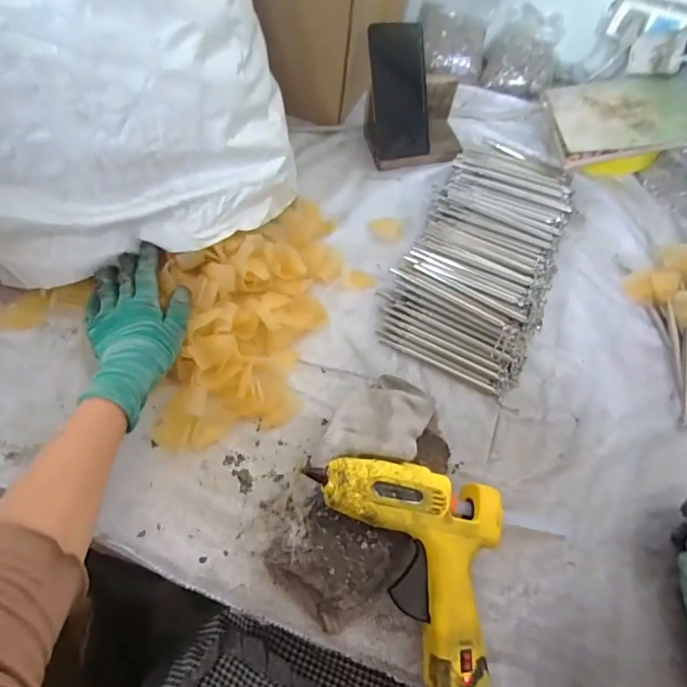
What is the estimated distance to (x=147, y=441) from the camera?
1.390ft

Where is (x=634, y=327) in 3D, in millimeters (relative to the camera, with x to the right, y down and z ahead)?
(351, -19, 518)

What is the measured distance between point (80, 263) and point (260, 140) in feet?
0.767

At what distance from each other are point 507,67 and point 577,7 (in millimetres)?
123

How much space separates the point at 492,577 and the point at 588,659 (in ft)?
0.309

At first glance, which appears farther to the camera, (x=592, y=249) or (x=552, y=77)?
(x=552, y=77)

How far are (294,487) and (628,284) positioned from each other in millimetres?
484

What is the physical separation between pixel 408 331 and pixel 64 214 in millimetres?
371

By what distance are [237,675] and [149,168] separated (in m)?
0.485

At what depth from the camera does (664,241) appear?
58.4cm

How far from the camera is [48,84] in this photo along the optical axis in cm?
32.8

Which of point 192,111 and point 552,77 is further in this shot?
point 552,77

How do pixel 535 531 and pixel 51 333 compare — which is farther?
pixel 51 333

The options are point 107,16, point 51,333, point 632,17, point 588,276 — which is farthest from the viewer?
point 632,17

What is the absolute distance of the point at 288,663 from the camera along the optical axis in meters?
0.396

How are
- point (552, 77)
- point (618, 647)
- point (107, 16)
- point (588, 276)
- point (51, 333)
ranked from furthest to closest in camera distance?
1. point (552, 77)
2. point (588, 276)
3. point (51, 333)
4. point (618, 647)
5. point (107, 16)

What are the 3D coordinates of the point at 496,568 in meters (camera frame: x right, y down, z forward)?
(0.139, 0.203, 0.388)

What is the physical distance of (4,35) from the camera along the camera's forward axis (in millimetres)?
300

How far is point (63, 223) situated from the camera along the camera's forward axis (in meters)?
0.425

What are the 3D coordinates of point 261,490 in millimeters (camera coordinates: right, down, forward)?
(-77, 138, 405)

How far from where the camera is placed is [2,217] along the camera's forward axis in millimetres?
403

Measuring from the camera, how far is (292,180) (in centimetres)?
55.7

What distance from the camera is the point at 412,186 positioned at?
60.1 centimetres
